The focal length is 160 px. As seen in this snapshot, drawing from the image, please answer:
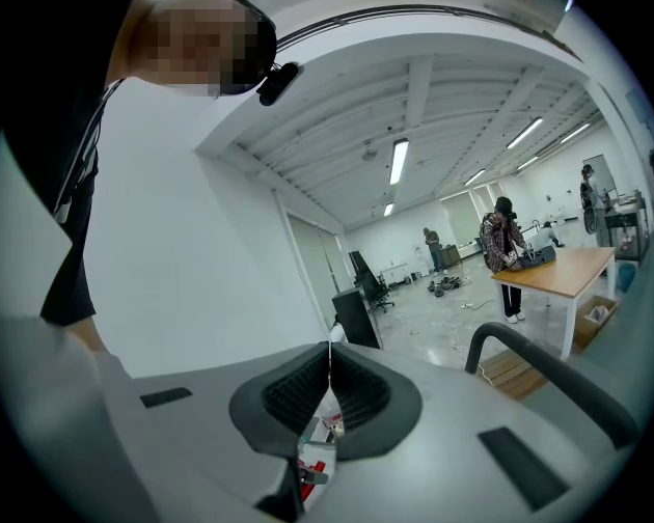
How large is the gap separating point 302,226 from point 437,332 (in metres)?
2.92

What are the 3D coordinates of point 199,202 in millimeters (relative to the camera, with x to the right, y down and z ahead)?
(-861, -403, 868)

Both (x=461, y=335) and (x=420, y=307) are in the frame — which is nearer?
(x=461, y=335)

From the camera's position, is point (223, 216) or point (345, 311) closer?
point (223, 216)

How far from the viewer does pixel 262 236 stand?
1429 mm

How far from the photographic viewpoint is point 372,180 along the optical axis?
293.5 centimetres

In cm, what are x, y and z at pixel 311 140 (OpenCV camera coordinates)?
(-17.9, -139.8, 156.0)

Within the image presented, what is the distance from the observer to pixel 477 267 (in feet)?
11.42

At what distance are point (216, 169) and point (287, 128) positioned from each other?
0.80 meters

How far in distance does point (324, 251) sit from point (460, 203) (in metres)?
4.89

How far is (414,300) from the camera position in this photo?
137.35 inches

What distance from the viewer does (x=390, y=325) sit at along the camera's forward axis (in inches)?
108.99

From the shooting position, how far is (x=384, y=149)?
2053 mm

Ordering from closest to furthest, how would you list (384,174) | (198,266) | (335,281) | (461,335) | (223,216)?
(198,266)
(223,216)
(461,335)
(384,174)
(335,281)

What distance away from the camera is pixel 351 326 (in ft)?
6.56

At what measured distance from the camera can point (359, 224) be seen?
5.07 m

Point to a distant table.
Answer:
(553, 267)

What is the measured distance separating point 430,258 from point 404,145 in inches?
164.12
